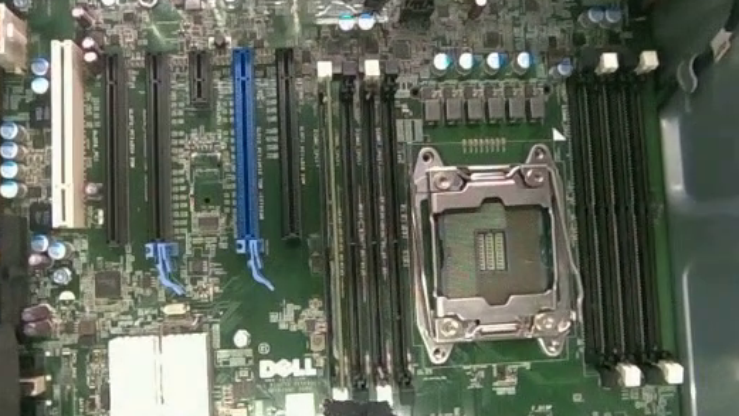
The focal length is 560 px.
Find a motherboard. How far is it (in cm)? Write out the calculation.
Position in the image: (366, 178)
Endpoints: (31, 262), (664, 226)
Span in pixels = √((664 − 31)² + (262 − 226)²) = 634 px
Physical span ≈ 30.2 cm
Distance = focal length × physical span ÷ span in pixels = 560 × 30.2 ÷ 634 = 26.7 cm
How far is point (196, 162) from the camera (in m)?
0.27
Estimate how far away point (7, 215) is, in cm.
24.4
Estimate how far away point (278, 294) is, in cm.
26.3
